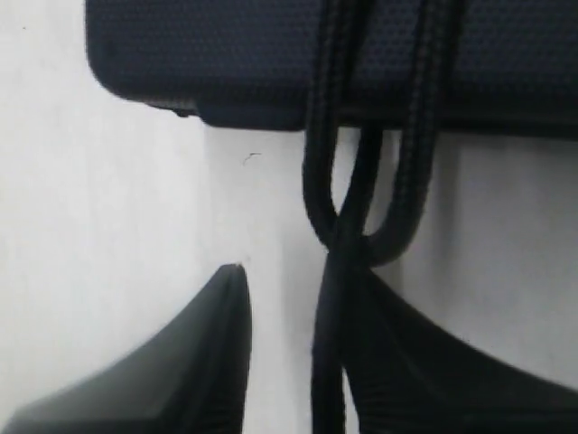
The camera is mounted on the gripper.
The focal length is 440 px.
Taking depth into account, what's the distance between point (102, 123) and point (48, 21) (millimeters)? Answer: roughly 55mm
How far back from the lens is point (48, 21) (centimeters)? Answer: roughly 19.8cm
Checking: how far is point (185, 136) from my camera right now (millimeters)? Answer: roughly 174mm
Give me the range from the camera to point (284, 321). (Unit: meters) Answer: roughly 0.162m
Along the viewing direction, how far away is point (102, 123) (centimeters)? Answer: roughly 18.9cm
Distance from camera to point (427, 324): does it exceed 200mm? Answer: nope
